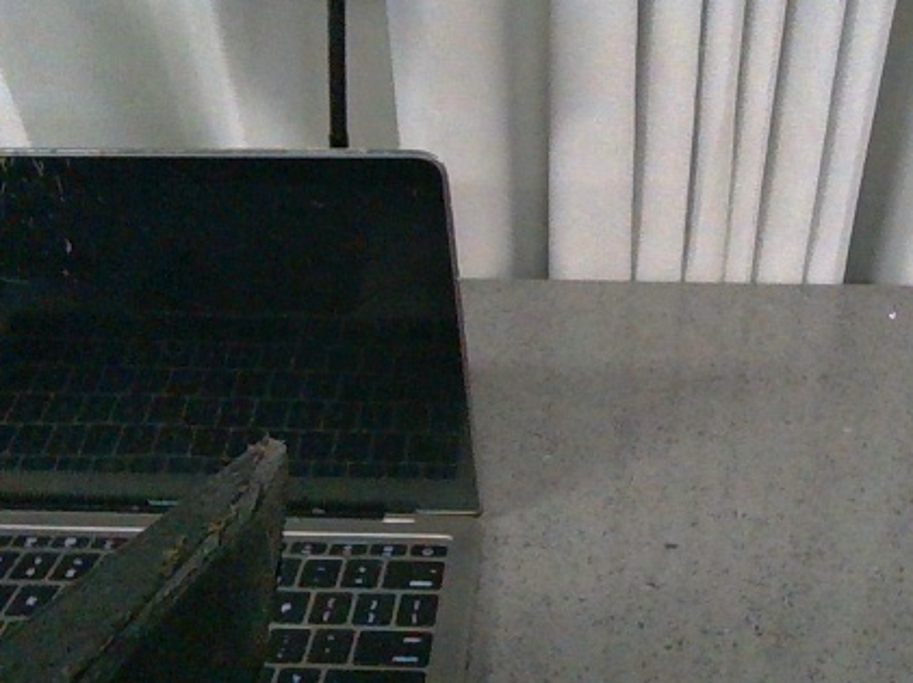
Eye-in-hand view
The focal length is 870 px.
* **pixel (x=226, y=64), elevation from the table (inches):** 6
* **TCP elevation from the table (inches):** 10
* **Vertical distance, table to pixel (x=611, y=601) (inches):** 0
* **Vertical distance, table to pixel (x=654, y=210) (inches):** 2
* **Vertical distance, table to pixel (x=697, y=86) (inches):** 6
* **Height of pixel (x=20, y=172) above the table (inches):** 8
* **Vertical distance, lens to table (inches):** 13
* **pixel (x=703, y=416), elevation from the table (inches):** 0
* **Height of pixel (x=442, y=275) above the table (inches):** 6
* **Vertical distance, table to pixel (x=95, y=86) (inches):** 5
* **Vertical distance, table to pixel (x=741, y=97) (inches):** 6
